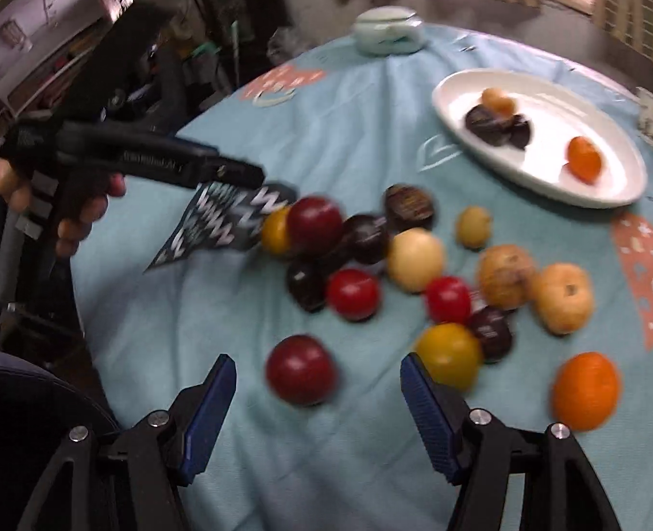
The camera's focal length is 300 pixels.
> Work out how far pixel (164,372) is from the dark red fruit at (302,368). Give it in mm. No need to be exact. Reply in plain English.
Around 118 millimetres, point to point.
> Estimate depth: the dark red fruit at (302,368). Give it in mm. No need to be exact. Reply in plain English.
Maybe 143 millimetres.
> Does pixel (253,220) sit beyond the 170 millimetres mark from the camera?
Yes
> whats closer to the camera pixel (399,268) or pixel (279,79)
Reply in plain English.
Pixel (399,268), I think.
> Is pixel (151,217) farther from the camera than pixel (158,365), or is it the other way around? Reply in plain English.
The more distant is pixel (151,217).
> Give me the depth of pixel (422,172). Give it in mm. No need to be exact. Reply in plain English.
It's about 243 millimetres away.
